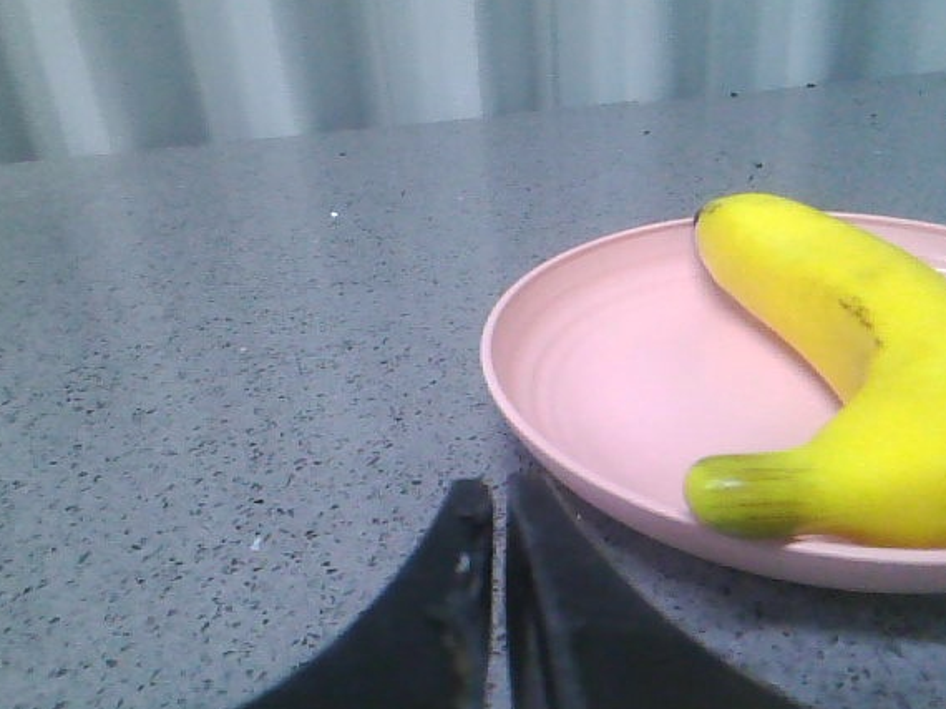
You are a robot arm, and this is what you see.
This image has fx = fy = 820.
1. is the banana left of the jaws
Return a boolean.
false
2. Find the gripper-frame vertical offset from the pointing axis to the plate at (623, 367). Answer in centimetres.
down: 3.8 cm
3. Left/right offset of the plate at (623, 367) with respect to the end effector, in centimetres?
right: 4.9 cm
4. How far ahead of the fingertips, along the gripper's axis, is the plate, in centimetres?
approximately 17.1 cm
